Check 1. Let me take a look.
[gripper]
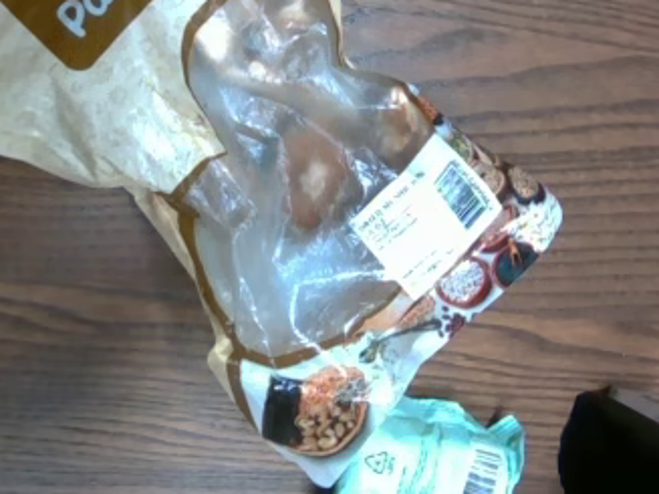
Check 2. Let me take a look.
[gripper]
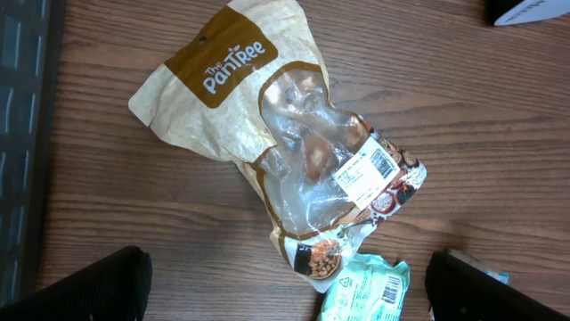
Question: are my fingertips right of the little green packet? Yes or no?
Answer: no

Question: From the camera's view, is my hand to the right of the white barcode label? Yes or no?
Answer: no

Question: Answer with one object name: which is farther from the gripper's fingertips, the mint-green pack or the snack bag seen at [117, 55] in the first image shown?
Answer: mint-green pack

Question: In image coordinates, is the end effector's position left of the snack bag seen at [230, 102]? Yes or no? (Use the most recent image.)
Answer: no

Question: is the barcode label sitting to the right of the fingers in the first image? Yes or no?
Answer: yes

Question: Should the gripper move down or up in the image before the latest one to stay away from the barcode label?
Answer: up

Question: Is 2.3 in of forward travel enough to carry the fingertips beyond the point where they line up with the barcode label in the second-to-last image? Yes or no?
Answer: no

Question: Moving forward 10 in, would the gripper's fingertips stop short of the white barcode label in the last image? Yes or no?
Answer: no

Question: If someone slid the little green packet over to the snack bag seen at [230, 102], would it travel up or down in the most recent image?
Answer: up

